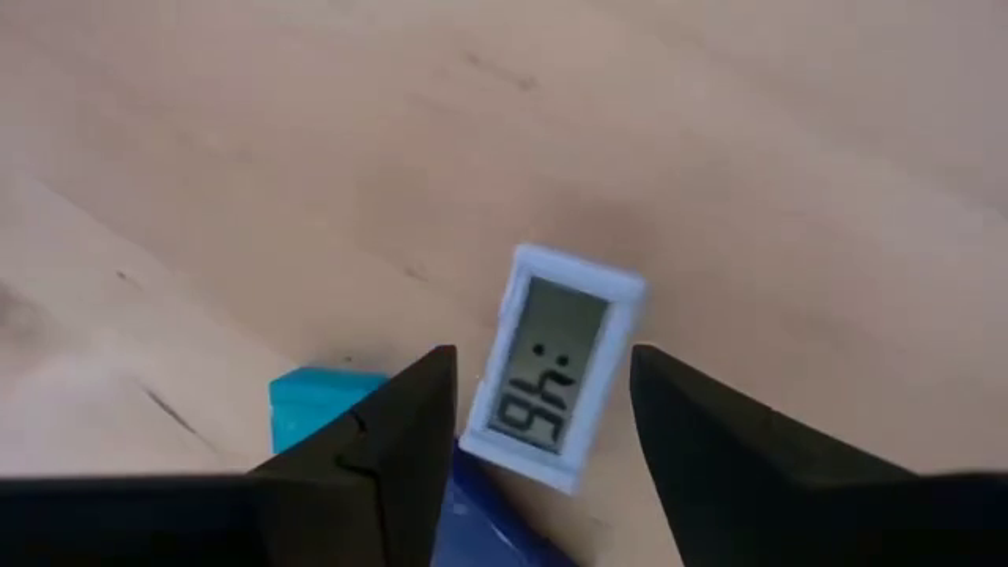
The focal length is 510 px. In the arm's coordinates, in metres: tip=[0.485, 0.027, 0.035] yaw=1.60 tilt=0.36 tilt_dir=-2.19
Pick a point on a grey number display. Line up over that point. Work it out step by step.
Grey number display: pixel (555, 375)
Going straight down, the gripper lands at: (573, 331)
Error right in the picture: about -0.005 m
Error up in the picture: about -0.013 m
Picture right, in the arm's axes = (cos(yaw), sin(yaw)) = (cos(1.60), sin(1.60)) = (-0.029, 1.000)
Picture up, in the arm's axes = (-sin(yaw), cos(yaw)) = (-1.000, -0.029)
Move = error right * picture right + error up * picture up = -0.005 * (-0.029, 1.000) + (-0.013) * (-1.000, -0.029) = (0.013, -0.005) m
New position = tip + move = (0.485, 0.027) + (0.013, -0.005) = (0.498, 0.022) m
Distance to move = sqrt(0.013^2 + (-0.005)^2) = 0.014 m
Lined up before moving (within 0.02 m)? 0.014 < 0.02, so yes
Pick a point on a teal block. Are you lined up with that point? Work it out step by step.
Teal block: pixel (322, 405)
Going straight down, the gripper lands at: (573, 331)
Error right in the picture: about -0.076 m
Error up in the picture: about -0.027 m
Picture right, in the arm's axes = (cos(yaw), sin(yaw)) = (cos(1.60), sin(1.60)) = (-0.029, 1.000)
Picture up, in the arm's axes = (-sin(yaw), cos(yaw)) = (-1.000, -0.029)
Move = error right * picture right + error up * picture up = -0.076 * (-0.029, 1.000) + (-0.027) * (-1.000, -0.029) = (0.029, -0.075) m
New position = tip + move = (0.485, 0.027) + (0.029, -0.075) = (0.514, -0.048) m
Distance to move = sqrt(0.029^2 + (-0.075)^2) = 0.080 m
Lined up (within 0.02 m)? 0.080 >= 0.02, so no
